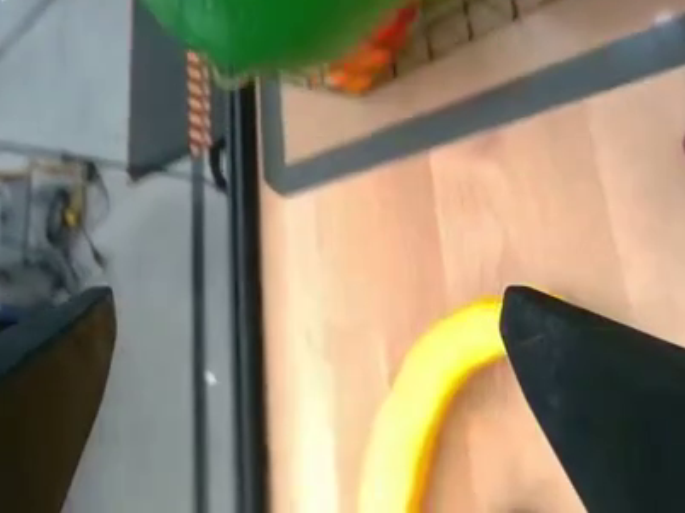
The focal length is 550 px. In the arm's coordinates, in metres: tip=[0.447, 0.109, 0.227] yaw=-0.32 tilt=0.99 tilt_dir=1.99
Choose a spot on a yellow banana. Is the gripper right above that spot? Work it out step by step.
Yellow banana: at (433, 413)
Spot straight below the gripper: (636, 355)
Gap right in the picture ≈ -0.094 m
Gap up in the picture ≈ -0.026 m
Picture right, in the arm's axes = (cos(yaw), sin(yaw)) = (cos(-0.32), sin(-0.32)) = (0.949, -0.315)
Picture up, in the arm's axes = (-sin(yaw), cos(yaw)) = (0.315, 0.949)
Move = gap right × picture right + gap up × picture up = -0.094 × (0.949, -0.315) + (-0.026) × (0.315, 0.949) = (-0.097, 0.005) m
Target = tip + move = (0.447, 0.109) + (-0.097, 0.005) = (0.350, 0.114) m
Length of the move = √((-0.097)² + 0.005²) = 0.097 m
Lined up (within 0.02 m)? 0.097 ≥ 0.02, so no
